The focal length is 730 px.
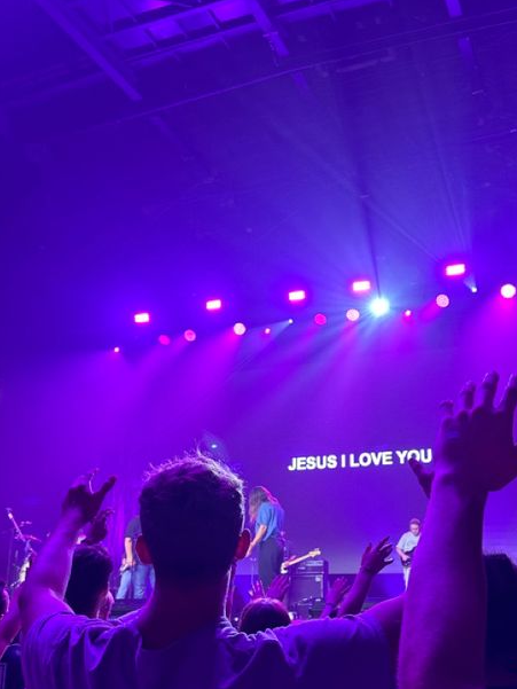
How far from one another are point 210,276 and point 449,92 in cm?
559

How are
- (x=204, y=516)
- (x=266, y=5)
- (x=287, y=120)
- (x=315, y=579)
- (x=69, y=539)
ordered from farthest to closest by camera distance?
(x=315, y=579)
(x=287, y=120)
(x=266, y=5)
(x=69, y=539)
(x=204, y=516)

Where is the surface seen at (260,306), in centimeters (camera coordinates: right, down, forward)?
(6, -71, 1402)

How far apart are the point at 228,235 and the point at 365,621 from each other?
11023 mm

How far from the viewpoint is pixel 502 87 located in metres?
8.76

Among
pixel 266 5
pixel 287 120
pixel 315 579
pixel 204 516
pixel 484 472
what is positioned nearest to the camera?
pixel 484 472

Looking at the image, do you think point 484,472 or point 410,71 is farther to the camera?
point 410,71

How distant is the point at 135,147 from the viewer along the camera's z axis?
10.2 m

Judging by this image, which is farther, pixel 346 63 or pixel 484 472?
pixel 346 63

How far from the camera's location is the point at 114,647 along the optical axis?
1396 mm

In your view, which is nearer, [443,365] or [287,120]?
[287,120]

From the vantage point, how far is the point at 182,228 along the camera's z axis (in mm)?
11859

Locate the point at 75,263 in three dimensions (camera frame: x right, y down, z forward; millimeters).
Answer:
(-2975, -1316, 12263)

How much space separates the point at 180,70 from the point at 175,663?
850cm

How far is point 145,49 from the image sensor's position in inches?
339

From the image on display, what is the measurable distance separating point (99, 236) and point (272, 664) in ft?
36.2

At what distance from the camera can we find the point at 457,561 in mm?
755

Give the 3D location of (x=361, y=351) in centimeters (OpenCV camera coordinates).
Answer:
(198, 14, 1391)

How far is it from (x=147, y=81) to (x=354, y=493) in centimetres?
784

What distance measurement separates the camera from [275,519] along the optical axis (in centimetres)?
1056

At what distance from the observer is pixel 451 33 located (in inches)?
302

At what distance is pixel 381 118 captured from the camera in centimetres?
937

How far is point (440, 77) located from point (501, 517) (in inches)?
287
